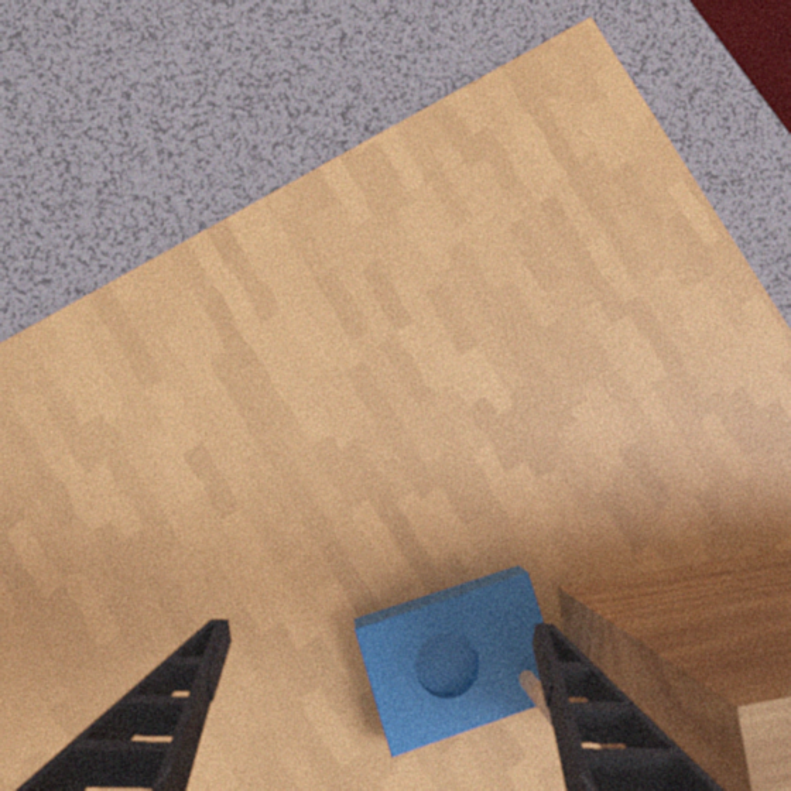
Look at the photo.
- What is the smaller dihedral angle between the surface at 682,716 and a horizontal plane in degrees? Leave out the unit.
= 90
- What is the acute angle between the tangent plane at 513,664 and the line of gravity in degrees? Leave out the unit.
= 90
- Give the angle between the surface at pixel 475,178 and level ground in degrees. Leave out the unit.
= 0
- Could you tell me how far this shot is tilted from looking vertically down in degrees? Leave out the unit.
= 6
